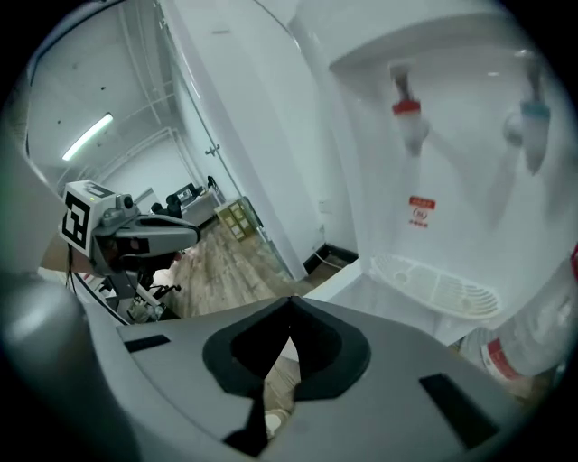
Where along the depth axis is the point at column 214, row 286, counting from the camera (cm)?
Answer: 111.4 centimeters
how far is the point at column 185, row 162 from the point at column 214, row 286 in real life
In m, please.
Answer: 3.599 meters
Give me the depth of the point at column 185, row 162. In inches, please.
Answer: 113.5 inches
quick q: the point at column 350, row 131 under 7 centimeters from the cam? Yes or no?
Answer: No
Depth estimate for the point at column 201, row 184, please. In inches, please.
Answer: 127.0 inches
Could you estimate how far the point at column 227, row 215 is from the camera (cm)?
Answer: 152.7 centimeters
